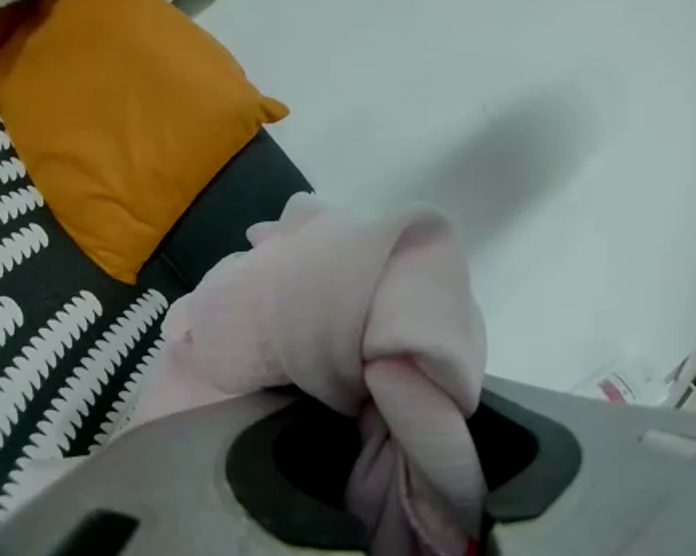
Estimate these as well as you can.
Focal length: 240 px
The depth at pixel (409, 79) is 13.4 inches.
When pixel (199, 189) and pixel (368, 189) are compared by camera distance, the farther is pixel (368, 189).
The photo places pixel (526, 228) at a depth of 17.9 inches.
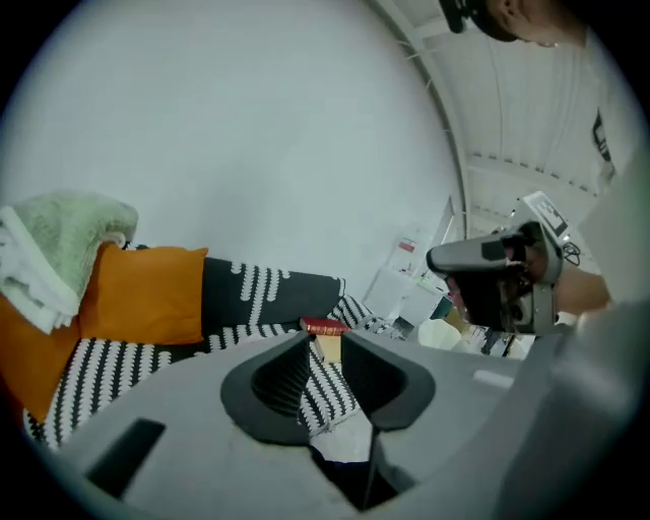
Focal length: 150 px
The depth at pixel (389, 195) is 44.7 inches.
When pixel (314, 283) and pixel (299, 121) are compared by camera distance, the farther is pixel (314, 283).
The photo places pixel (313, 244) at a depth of 35.3 inches.
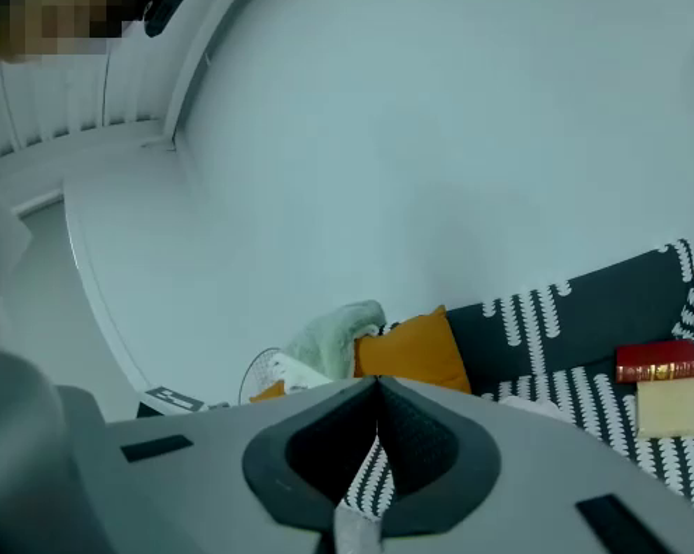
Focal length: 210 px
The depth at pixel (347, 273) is 38.7 inches.
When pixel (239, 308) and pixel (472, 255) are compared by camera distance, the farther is pixel (239, 308).
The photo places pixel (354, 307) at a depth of 37.1 inches.
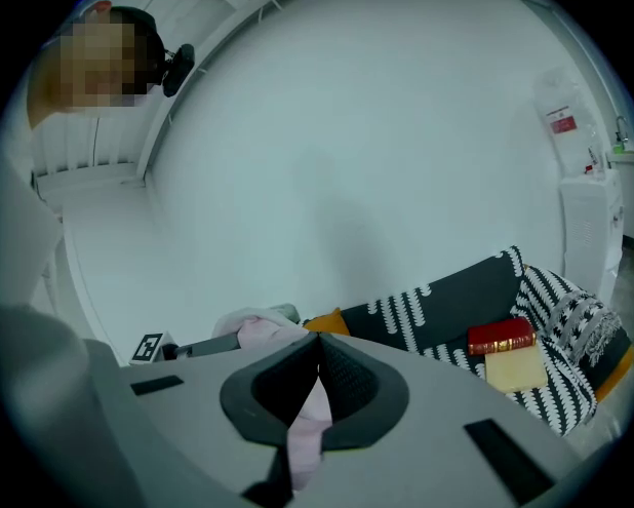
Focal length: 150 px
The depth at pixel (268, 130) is 27.2 inches.
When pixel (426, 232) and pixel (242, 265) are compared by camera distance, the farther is pixel (242, 265).
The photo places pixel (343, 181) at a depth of 25.3 inches.
